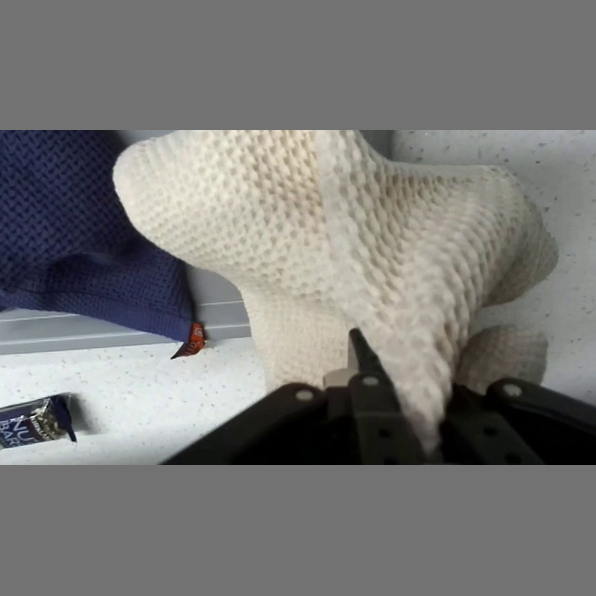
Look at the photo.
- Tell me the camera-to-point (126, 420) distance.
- Somewhere near 39.6 cm.
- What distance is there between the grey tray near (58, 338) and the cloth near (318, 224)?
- It's about 26.1 cm.
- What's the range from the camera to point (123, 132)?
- Estimated at 27.2 cm.
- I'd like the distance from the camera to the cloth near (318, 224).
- Close to 15.0 cm.
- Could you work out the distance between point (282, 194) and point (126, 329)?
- Roughly 22.4 cm.
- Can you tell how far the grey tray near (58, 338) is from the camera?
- Its depth is about 33.4 cm.
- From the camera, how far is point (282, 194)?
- It's 14.9 cm away.
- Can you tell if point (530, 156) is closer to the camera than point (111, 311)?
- Yep.
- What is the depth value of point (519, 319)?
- 33.1 cm or so.
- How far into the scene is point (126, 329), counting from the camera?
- Roughly 33.2 cm from the viewpoint.
